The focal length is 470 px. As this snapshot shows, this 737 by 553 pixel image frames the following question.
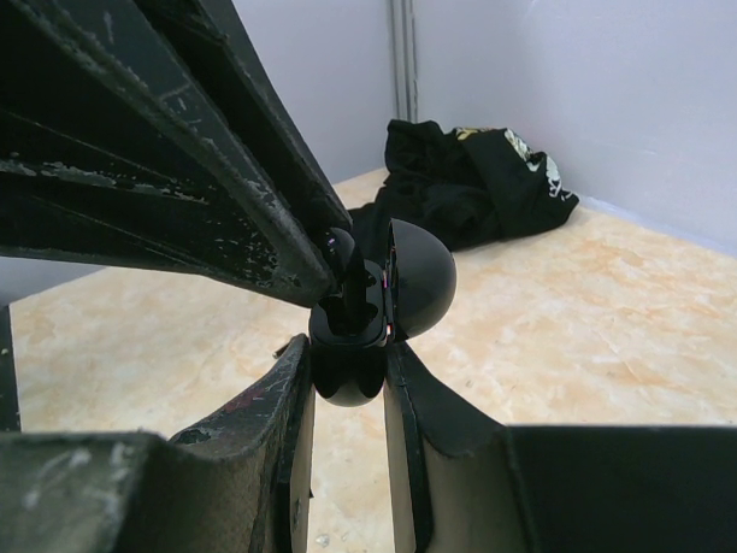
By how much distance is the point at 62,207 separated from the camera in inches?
3.65

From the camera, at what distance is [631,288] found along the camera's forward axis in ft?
1.647

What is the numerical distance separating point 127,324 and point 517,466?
0.578 meters

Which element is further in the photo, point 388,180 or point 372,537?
point 388,180

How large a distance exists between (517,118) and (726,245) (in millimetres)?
339

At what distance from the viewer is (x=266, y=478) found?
0.218 feet

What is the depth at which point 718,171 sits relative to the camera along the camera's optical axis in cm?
52.8

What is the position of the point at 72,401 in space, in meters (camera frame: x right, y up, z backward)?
(-0.280, -0.119, -0.441)

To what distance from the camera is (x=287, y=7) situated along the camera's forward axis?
719mm

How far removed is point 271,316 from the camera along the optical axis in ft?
1.713

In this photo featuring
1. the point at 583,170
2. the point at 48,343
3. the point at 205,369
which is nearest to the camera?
the point at 205,369

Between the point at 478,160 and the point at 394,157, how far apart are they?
0.709ft

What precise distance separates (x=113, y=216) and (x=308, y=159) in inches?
1.64

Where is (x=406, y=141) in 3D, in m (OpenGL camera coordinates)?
(0.062, 0.219, -0.769)

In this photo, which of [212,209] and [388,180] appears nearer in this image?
[212,209]

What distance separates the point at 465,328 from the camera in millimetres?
476

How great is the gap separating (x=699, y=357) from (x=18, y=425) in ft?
2.018

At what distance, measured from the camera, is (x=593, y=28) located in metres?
0.585

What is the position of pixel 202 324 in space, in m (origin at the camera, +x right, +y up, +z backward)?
(-0.184, -0.053, -0.522)

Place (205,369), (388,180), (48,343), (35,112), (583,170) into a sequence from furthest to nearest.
(388,180) > (583,170) > (48,343) > (205,369) > (35,112)

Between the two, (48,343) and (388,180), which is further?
(388,180)

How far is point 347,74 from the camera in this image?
81.8 cm

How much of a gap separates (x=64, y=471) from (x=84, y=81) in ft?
0.199
